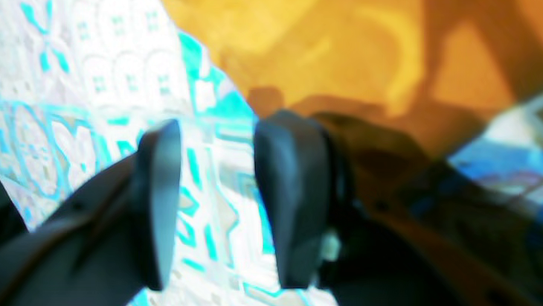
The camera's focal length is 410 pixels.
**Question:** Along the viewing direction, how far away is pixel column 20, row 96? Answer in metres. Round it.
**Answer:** 0.32 metres

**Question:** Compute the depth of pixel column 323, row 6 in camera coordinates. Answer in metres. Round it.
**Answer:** 0.12 metres

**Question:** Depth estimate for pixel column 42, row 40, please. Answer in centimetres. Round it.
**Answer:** 26 centimetres

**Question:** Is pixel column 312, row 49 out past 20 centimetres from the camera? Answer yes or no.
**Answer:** no

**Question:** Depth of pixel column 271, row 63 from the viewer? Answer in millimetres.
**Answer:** 141 millimetres

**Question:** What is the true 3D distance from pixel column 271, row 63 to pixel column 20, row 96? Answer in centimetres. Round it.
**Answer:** 28 centimetres

